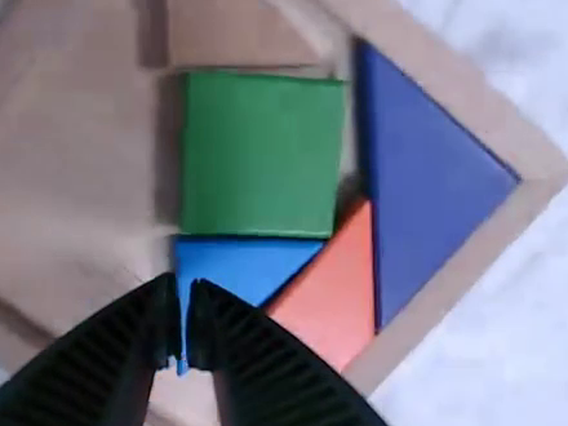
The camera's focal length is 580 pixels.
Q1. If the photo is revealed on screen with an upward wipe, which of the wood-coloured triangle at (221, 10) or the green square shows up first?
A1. the green square

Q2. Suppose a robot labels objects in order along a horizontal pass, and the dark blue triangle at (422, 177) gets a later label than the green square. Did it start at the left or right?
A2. left

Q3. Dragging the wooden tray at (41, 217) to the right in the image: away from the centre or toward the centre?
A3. toward the centre

